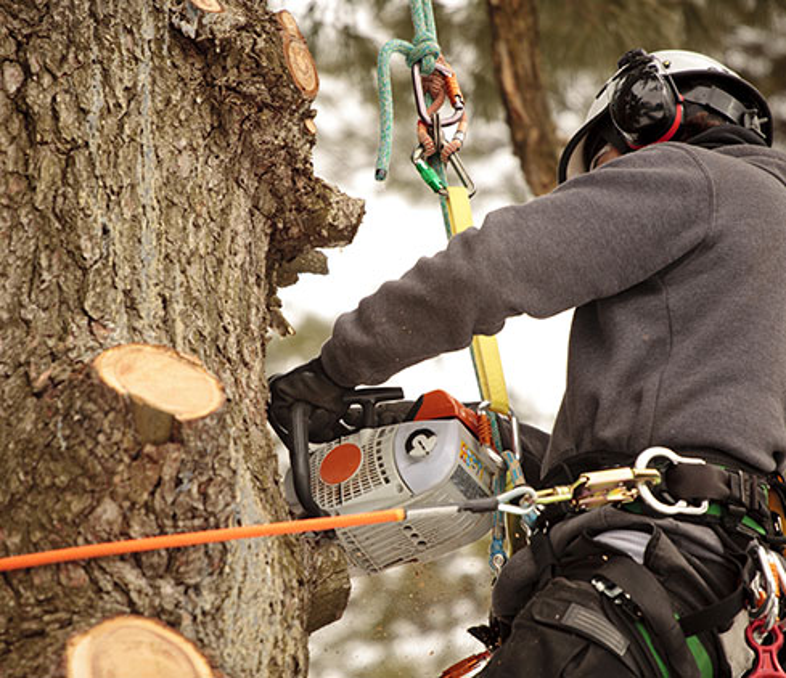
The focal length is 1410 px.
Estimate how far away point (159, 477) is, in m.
1.402
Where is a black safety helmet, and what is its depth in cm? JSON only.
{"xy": [661, 105], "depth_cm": 178.4}
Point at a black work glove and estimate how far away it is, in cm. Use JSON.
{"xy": [312, 396], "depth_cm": 177.9}
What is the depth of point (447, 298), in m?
1.660
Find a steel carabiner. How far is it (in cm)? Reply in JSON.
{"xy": [452, 97], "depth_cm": 203.5}
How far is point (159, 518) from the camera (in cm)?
140.7
